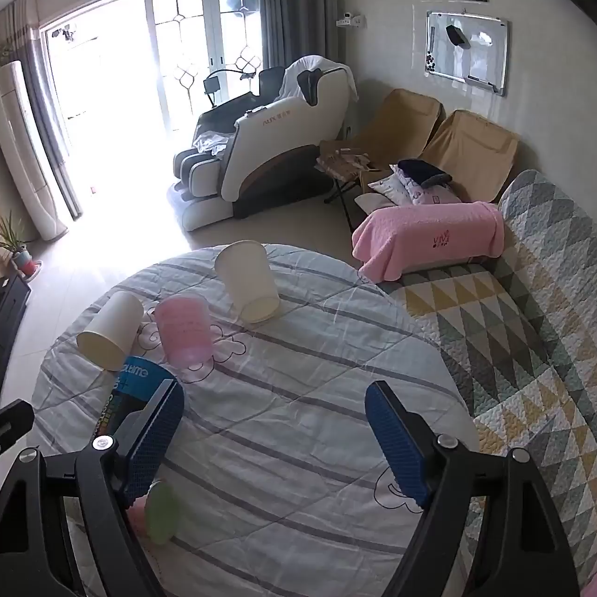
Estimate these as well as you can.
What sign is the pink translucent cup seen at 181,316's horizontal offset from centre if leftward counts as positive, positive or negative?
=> Positive.
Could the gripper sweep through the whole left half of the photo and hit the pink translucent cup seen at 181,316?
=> Yes.
